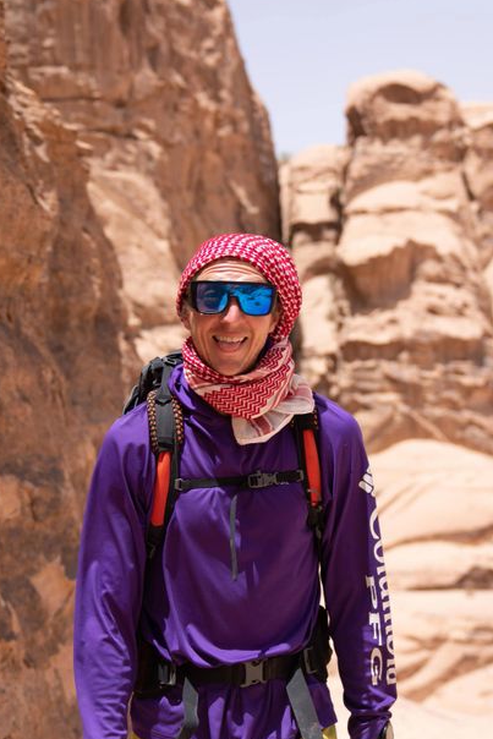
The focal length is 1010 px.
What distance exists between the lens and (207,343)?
2.38 m

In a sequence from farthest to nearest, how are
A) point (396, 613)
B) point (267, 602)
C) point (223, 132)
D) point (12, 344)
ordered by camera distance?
1. point (223, 132)
2. point (396, 613)
3. point (12, 344)
4. point (267, 602)

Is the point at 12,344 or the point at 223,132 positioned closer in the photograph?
the point at 12,344

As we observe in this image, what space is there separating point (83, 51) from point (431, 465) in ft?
24.4

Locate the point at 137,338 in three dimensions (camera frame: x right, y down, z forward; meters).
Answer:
(-1.26, -0.36, 11.63)

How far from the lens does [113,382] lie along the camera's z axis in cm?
699

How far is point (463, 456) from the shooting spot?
14.9 m

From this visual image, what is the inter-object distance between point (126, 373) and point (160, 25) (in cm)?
819

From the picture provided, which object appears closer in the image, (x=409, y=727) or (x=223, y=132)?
(x=409, y=727)

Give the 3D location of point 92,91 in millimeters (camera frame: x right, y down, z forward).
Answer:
(-1957, -3534, 12780)

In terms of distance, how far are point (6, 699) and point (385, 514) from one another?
1001 centimetres

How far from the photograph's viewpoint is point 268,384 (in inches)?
92.5

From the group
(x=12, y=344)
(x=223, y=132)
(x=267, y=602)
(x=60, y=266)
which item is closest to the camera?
(x=267, y=602)

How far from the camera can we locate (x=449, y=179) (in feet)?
57.1

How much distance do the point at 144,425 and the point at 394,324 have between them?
1358cm

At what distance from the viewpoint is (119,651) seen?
2.31 m

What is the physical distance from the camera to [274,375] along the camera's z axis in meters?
2.37

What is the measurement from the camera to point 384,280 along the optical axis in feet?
52.7

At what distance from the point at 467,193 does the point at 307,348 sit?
416 cm

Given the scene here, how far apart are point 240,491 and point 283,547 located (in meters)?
0.17

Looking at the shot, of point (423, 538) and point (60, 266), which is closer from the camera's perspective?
point (60, 266)

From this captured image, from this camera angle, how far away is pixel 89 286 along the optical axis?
6.90 metres

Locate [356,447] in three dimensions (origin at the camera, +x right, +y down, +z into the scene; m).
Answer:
(0.27, 0.19, 2.50)
